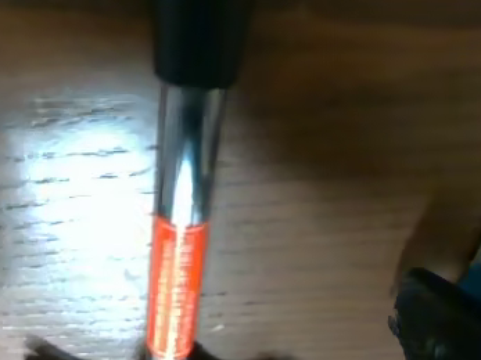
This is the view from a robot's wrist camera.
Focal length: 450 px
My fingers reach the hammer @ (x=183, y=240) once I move 0 centimeters to the right, 2 centimeters up and 1 centimeter back.
